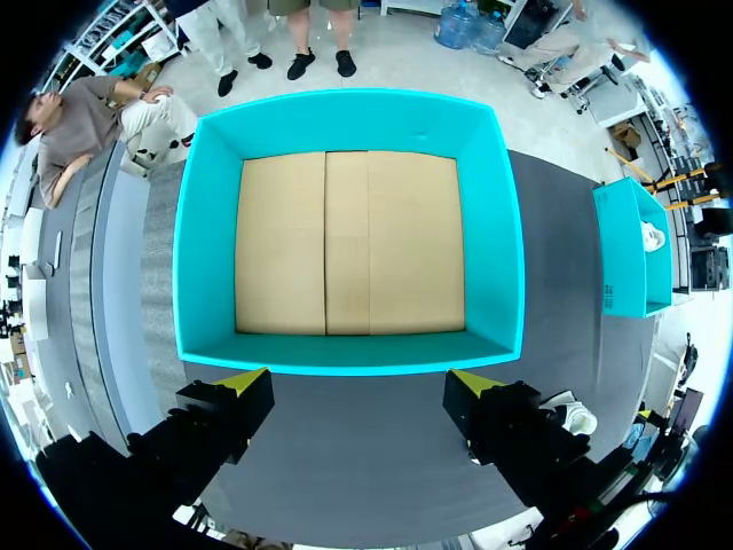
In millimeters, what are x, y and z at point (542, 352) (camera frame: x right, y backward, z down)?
(339, -351, 136)

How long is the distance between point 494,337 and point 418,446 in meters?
0.25

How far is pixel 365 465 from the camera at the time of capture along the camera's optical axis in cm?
34.4

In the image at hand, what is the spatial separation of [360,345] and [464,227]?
9.12 inches

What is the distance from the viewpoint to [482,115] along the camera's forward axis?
0.731ft

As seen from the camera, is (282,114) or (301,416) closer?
(282,114)

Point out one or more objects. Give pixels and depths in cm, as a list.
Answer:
- shoebox (344, 348): 26.9 cm

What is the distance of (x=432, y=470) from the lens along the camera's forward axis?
0.34 meters

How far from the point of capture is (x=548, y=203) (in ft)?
1.16

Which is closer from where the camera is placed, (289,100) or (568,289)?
(289,100)

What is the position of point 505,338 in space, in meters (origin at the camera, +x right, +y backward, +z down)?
(0.159, -0.232, 0.065)

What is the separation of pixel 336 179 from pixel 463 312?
279mm

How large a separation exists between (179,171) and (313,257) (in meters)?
0.34

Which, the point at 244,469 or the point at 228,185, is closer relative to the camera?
the point at 228,185

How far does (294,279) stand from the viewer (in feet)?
1.11

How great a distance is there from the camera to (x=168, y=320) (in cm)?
34.2

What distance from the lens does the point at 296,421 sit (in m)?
0.34

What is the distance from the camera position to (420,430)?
34.6 centimetres
